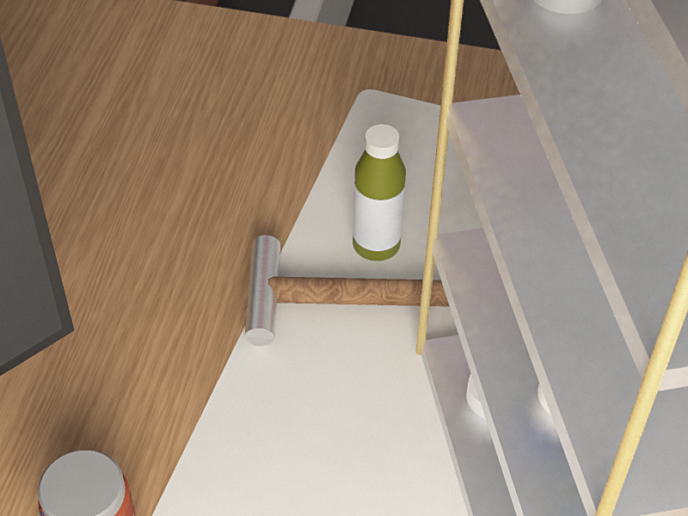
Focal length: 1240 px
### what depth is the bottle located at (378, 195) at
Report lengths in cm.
111.8cm

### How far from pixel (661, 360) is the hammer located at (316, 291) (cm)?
60.6cm

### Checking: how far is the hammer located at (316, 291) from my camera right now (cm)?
113.4cm

